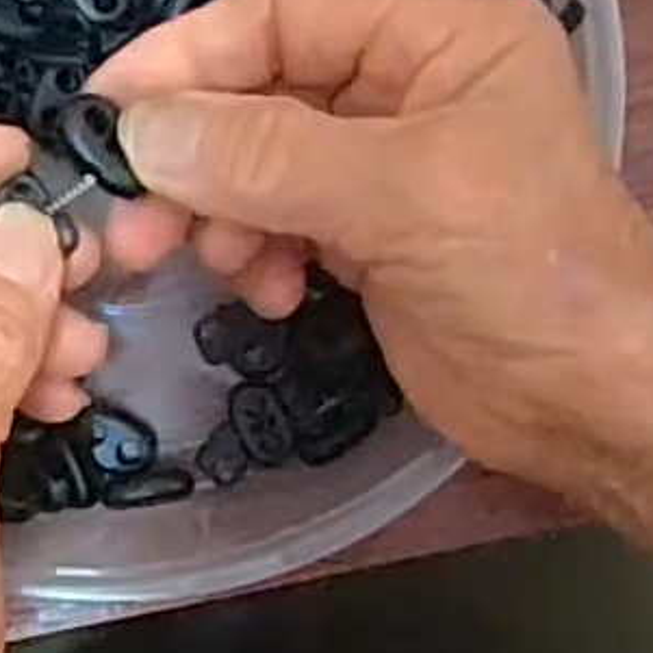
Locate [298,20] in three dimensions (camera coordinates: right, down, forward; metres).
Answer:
(-0.005, -0.057, 0.226)

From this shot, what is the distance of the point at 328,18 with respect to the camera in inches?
8.84

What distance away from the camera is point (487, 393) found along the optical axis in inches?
8.45

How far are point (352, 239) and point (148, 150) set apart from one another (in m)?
0.043

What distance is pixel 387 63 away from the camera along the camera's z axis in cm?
22.2

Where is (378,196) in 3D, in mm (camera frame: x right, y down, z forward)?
(9, -22, 205)

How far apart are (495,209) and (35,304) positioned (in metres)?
0.082

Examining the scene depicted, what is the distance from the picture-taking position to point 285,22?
227mm

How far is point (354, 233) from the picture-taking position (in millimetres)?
209

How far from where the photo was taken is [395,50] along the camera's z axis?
221 millimetres

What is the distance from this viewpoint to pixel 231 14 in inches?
9.05

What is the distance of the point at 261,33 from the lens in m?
0.230

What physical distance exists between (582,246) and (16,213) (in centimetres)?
10.0

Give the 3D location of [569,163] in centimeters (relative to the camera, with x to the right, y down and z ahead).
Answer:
(4.2, -2.8, 21.2)

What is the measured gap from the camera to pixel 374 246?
208mm
